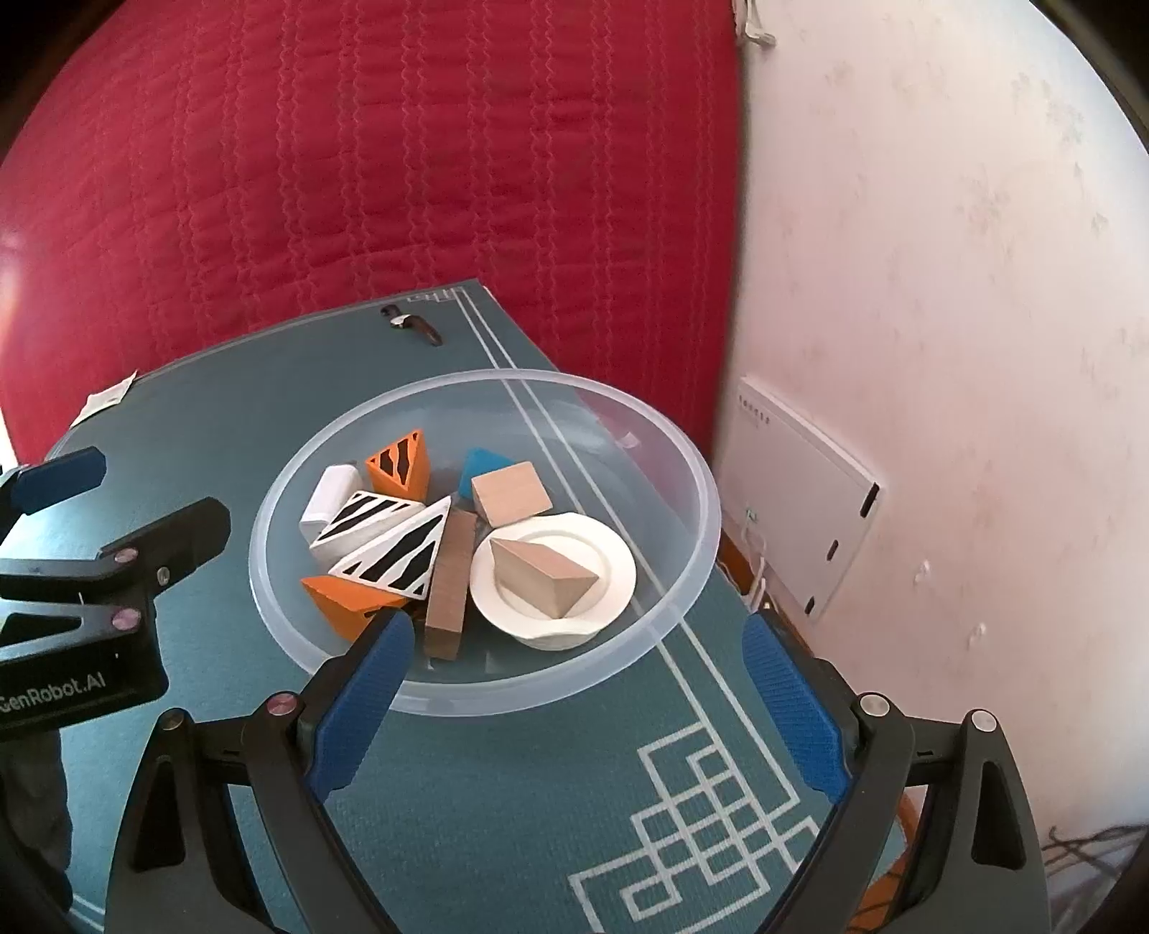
<question>Is the red quilted bedspread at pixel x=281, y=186 nearer to the camera than the plain tan triangular block at pixel x=540, y=575, or the other way round?</question>
<answer>the plain tan triangular block</answer>
<question>How wide must the gripper open to fit around the plain tan triangular block at pixel x=540, y=575 (inches)?</question>
<answer>0.9 inches</answer>
<question>How long is the plain tan triangular block at pixel x=540, y=575, as best you can tell (inches)?</question>
<answer>1.5 inches</answer>
<question>Taking depth into account, what's the distance between the red quilted bedspread at pixel x=281, y=186 and the plain tan triangular block at pixel x=540, y=575 (inches)?</question>
<answer>28.1 inches</answer>
